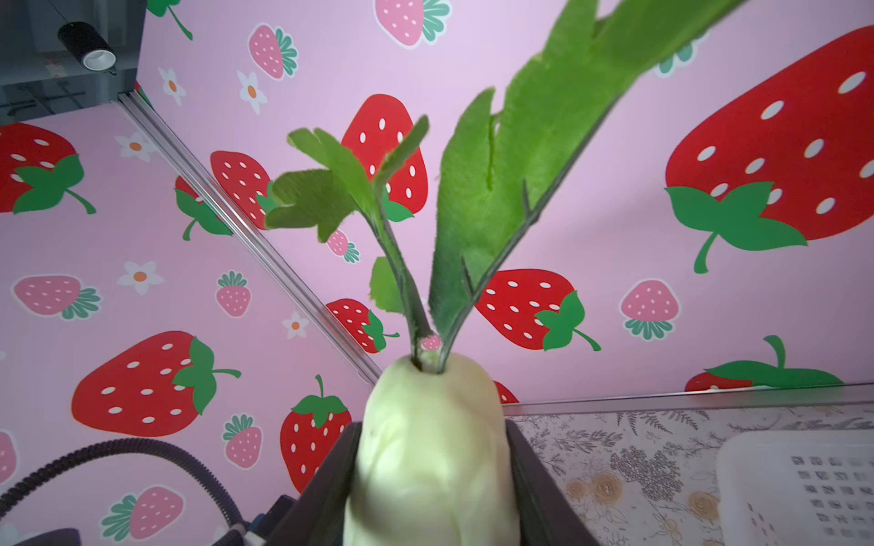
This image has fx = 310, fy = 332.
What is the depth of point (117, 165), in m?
0.605
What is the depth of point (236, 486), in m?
0.584
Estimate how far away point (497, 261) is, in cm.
7.9
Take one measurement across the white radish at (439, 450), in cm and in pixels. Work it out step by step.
Real size ≈ 3.8 cm
Edge pixels: (358, 450), (509, 450)
Apparent size = 509 − 358 = 151 px
